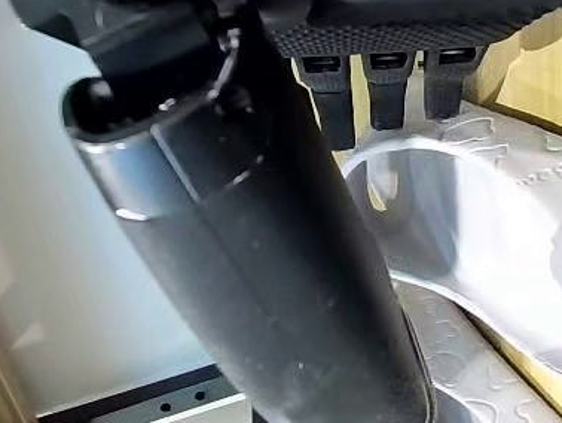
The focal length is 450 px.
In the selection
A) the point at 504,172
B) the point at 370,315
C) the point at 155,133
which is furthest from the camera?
the point at 504,172

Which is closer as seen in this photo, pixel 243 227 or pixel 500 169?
pixel 243 227

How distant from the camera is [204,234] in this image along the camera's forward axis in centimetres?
6.2

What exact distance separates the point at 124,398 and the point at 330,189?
1.710ft

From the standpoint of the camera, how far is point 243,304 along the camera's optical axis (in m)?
0.07

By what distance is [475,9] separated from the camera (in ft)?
0.18

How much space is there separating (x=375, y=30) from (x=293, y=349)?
5.2cm

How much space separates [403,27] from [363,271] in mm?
39

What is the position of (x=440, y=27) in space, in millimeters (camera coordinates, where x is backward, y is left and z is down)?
(-63, -24, -28)

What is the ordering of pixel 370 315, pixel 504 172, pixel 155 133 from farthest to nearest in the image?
1. pixel 504 172
2. pixel 370 315
3. pixel 155 133

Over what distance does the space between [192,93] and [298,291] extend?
33 mm

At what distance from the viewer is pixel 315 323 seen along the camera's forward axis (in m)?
0.07

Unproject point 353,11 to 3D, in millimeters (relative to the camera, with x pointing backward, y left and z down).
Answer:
(-57, -10, -27)

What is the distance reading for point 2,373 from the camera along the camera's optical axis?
0.47 metres

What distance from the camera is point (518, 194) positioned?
14.1cm

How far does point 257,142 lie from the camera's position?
0.194 ft

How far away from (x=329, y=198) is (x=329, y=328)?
2.1 cm

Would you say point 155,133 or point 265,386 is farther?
point 265,386

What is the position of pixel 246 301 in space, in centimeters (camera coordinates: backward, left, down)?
(-6.9, 0.5, 1.3)

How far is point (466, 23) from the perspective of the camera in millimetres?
60

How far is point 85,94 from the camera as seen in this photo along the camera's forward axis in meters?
0.06

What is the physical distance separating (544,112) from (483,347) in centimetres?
13.9
